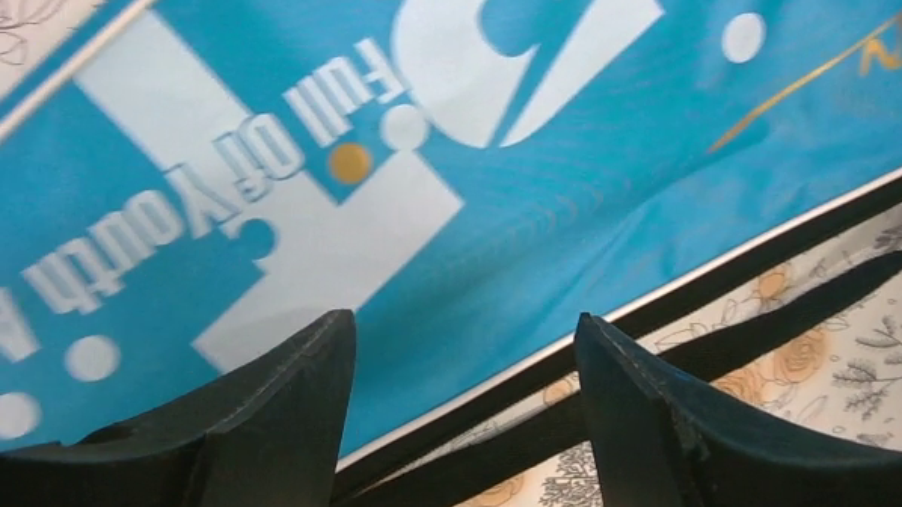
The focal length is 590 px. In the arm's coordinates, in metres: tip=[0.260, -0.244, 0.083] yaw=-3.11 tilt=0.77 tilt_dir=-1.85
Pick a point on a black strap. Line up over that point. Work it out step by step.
Black strap: at (498, 479)
Spot straight below the gripper: (417, 282)
Gap right in the picture: about 0.033 m
Gap up in the picture: about -0.083 m
Picture right, in the arm's axes = (cos(yaw), sin(yaw)) = (cos(-3.11), sin(-3.11)) = (-1.000, -0.032)
Picture up, in the arm's axes = (-sin(yaw), cos(yaw)) = (0.032, -1.000)
Move = gap right * picture right + gap up * picture up = 0.033 * (-1.000, -0.032) + (-0.083) * (0.032, -1.000) = (-0.036, 0.082) m
Goal = tip + move = (0.260, -0.244) + (-0.036, 0.082) = (0.224, -0.162) m
Length of the move = sqrt((-0.036)^2 + 0.082^2) = 0.090 m
Already lined up (within 0.02 m)? 0.090 >= 0.02, so no
